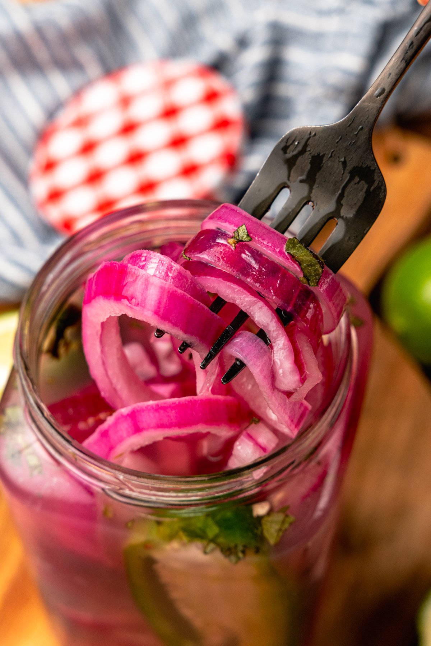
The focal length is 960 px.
Lengthwise, the red and white checkered lid at [138, 141] comes in at around 0.092m.
A gripper closing on the jar mouth at [110, 471] needs an opening of about 0.068m.
Measured from the camera, the jar mouth at [110, 471] is 0.185m away.
The straight-line distance between the jar mouth at [110, 471] and the red and white checkered lid at [138, 141] is 0.229m.
